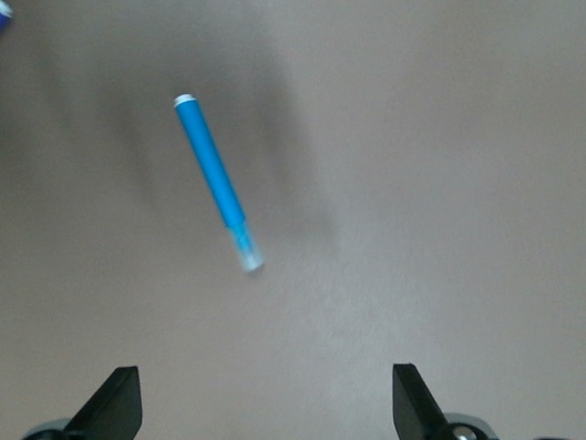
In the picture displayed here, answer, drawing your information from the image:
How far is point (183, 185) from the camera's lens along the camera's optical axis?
0.311 meters

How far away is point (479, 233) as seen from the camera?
1.058 feet

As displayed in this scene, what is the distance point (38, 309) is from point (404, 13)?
0.344 m

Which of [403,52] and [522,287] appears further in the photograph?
[522,287]

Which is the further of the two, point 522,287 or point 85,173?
point 522,287

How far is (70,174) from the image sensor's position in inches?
12.09

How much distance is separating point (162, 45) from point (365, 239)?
0.661 ft

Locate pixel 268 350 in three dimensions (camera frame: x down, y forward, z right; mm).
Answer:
(99, 326, -18)

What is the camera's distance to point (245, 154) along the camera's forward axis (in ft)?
1.017

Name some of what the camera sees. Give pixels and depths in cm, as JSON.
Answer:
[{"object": "blue marker", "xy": [215, 175], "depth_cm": 30.3}]

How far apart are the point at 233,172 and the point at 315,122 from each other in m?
0.069

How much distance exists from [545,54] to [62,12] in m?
0.347

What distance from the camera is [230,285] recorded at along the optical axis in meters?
0.320

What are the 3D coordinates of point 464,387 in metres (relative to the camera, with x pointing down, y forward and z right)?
(0.131, 0.335, 0.135)

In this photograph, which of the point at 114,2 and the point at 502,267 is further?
the point at 502,267

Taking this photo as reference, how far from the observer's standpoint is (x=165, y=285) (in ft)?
1.043

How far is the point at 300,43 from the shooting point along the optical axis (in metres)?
0.304

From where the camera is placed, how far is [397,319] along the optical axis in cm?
32.7
